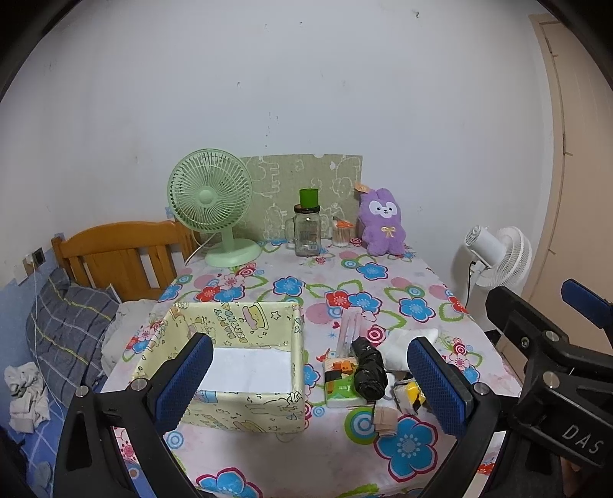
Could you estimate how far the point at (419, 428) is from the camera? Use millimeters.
228
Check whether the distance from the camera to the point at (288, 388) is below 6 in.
no
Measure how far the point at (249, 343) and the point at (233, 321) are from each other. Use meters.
0.046
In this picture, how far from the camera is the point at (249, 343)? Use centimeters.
34.3
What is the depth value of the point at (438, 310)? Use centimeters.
44.1
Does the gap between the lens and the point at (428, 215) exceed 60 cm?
yes
